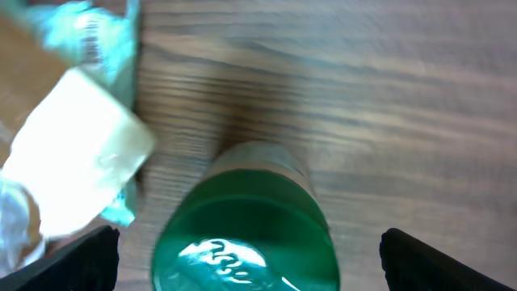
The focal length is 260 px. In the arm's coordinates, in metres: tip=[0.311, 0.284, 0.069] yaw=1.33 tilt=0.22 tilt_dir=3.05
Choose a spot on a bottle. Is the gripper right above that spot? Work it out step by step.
Bottle: at (245, 234)
Spot straight below the gripper: (255, 240)
Offset right in the image ≈ -0.003 m
Offset up in the image ≈ 0.012 m
Image right, in the arm's axes = (cos(yaw), sin(yaw)) = (cos(1.33), sin(1.33)) = (0.238, 0.971)
Image up, in the arm's axes = (-sin(yaw), cos(yaw)) = (-0.971, 0.238)
Move = offset right * image right + offset up * image up = -0.003 * (0.238, 0.971) + 0.012 * (-0.971, 0.238) = (-0.012, 0.000) m
New position = tip + move = (0.311, 0.284) + (-0.012, 0.000) = (0.299, 0.284) m
Length of the move = sqrt((-0.012)^2 + 0.000^2) = 0.012 m
Lined up (within 0.02 m)? 0.012 < 0.02, so yes
